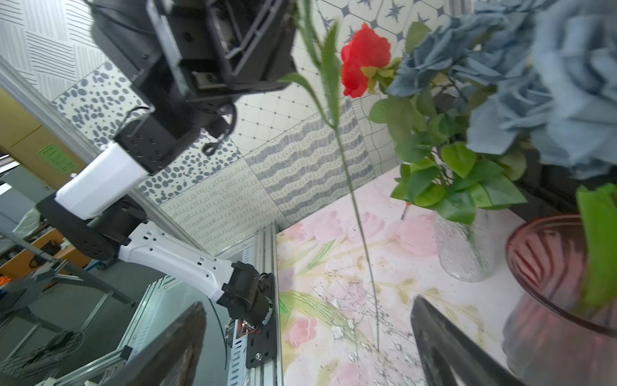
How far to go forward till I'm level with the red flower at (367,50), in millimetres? 281 mm forward.
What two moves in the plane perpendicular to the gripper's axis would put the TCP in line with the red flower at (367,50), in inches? Move the gripper 3.2 in right and 4.5 in up.
